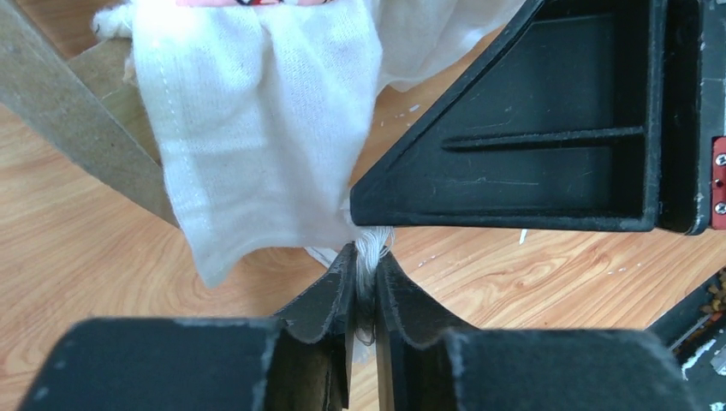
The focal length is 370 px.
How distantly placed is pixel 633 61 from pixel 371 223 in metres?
0.080

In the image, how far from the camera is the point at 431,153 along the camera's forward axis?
0.109 meters

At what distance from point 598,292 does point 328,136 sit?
0.778 ft

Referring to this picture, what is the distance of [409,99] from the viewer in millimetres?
251

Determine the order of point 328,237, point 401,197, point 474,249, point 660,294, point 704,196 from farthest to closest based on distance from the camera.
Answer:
point 660,294 → point 474,249 → point 328,237 → point 401,197 → point 704,196

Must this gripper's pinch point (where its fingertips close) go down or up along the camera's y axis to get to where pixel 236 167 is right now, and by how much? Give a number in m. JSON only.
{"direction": "up", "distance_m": 0.031}

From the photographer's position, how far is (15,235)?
7.12 inches

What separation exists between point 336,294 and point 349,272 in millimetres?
19

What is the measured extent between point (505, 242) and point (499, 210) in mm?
152

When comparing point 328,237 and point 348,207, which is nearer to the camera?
point 348,207

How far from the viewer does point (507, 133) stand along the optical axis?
103 millimetres

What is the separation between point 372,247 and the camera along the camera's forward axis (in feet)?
0.413

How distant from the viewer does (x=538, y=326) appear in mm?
241

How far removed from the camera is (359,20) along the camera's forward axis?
0.357ft

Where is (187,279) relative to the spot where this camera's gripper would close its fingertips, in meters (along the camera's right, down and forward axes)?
(-0.096, 0.020, 0.046)

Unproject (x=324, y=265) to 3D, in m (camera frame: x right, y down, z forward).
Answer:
(-0.026, 0.033, 0.215)

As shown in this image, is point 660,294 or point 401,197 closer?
point 401,197

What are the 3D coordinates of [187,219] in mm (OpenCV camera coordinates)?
(-57, 3, 115)

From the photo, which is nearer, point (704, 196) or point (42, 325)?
point (704, 196)

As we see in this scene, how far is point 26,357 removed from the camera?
0.566 ft

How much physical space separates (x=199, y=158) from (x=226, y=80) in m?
0.025

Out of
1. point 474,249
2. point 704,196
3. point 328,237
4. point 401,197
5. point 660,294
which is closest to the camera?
point 704,196

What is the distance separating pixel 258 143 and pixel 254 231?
37mm

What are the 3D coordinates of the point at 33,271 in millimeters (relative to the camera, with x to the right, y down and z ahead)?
(-165, 30, 180)

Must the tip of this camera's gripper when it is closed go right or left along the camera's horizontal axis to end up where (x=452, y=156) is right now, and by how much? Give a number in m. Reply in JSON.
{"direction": "right", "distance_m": 0.026}

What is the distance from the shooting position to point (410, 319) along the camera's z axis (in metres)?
0.077

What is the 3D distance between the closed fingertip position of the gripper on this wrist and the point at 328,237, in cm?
1.6
